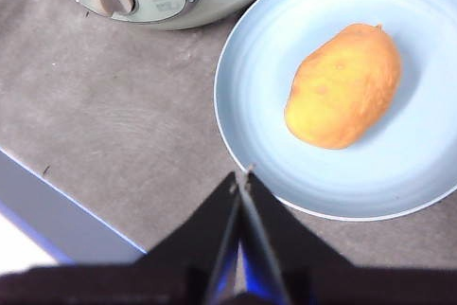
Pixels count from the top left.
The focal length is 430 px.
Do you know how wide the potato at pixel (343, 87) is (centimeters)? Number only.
6.0

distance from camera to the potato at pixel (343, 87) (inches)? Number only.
10.5

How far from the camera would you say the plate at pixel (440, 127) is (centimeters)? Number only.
29.3

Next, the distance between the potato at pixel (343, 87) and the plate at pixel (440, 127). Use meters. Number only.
0.081

